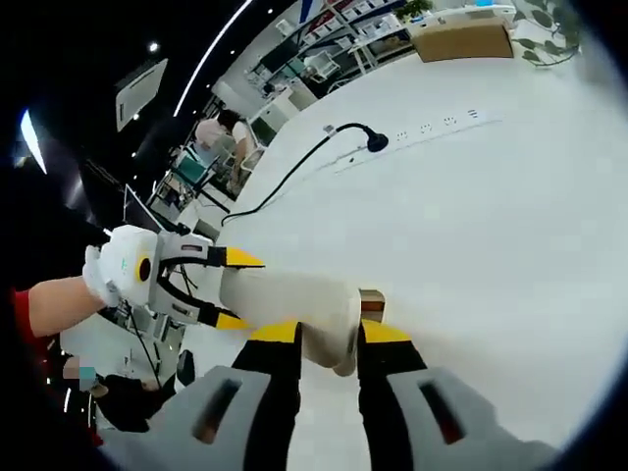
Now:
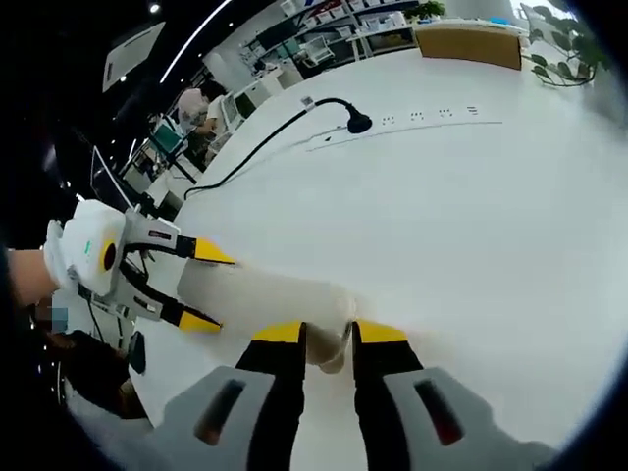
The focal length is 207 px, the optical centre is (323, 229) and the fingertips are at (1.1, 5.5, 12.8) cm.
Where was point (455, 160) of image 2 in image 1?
[462, 166]
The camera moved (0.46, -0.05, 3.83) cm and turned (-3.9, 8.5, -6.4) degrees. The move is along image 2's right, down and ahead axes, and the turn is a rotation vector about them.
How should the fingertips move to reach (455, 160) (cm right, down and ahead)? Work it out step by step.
Same point in image 1: (462, 166)
Lens distortion: too large to triangulate
Depth by eye ≈ 16.8 cm
Right of the camera ≈ 13.2 cm
Down from the camera ≈ -6.9 cm
From the fingertips = (right, down, depth) − fingertips = (13.2, -6.9, 16.8) − (1.1, 5.5, 12.8) = (12.1, -12.4, 4.0) cm
Between the fingers? no
